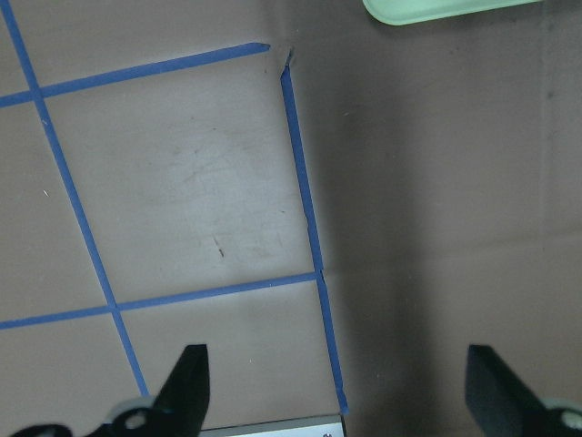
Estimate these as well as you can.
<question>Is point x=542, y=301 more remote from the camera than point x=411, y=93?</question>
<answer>Yes.</answer>
